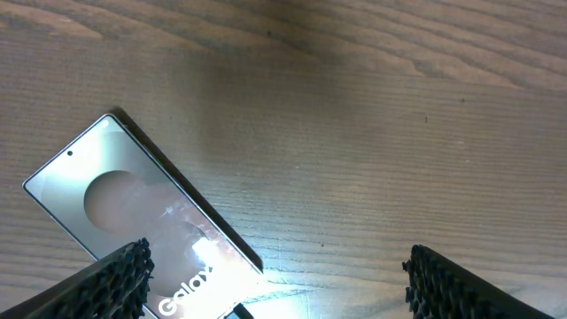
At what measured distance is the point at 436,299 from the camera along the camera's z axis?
79mm

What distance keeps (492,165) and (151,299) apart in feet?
0.99

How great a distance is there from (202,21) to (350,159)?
0.16 m

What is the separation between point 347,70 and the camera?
23.2 cm

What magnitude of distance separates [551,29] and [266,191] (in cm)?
29.8

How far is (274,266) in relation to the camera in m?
0.23

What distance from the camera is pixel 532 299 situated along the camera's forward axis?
263 mm

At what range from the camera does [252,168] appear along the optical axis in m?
0.22

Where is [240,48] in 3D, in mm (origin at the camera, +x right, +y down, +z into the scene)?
(-34, -85, 219)

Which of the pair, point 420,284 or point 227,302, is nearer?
point 420,284

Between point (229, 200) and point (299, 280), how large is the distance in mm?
85

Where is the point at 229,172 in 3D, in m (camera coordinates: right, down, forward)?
(-0.043, 0.009, 0.219)

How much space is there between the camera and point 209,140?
21.7 centimetres

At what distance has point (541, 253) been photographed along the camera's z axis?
26.3 centimetres

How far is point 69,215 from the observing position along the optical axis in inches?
7.71

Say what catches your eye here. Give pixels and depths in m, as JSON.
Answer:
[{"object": "phone", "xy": [134, 213], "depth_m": 0.202}]

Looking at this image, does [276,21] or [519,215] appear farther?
[519,215]
